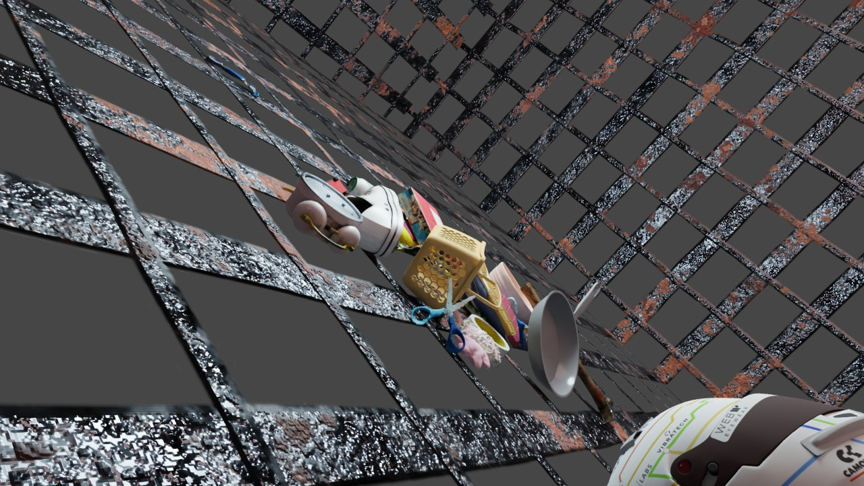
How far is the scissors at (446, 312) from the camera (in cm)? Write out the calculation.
Edge pixels: (412, 308), (463, 349)
Actual size parallel to the image plane ≈ 10.1 cm
Size in the image = √((463 - 412)² + (349 - 308)²) = 65 px
Focal length ≈ 620 px
Depth = focal length × actual size / size in the image = 620 × 10.1 / 65 = 96.3 cm
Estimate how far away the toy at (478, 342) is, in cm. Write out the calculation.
Edge pixels: (459, 325), (499, 363)
Actual size parallel to the image plane ≈ 8.9 cm
Size in the image = √((499 - 459)² + (363 - 325)²) = 55 px
Depth = focal length × actual size / size in the image = 620 × 8.9 / 55 = 100.3 cm
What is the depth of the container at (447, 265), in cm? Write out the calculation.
Edge pixels: (468, 235), (425, 305)
Actual size parallel to the image plane ≈ 14.4 cm
Size in the image = √((468 - 425)² + (305 - 235)²) = 82 px
Depth = focal length × actual size / size in the image = 620 × 14.4 / 82 = 108.9 cm
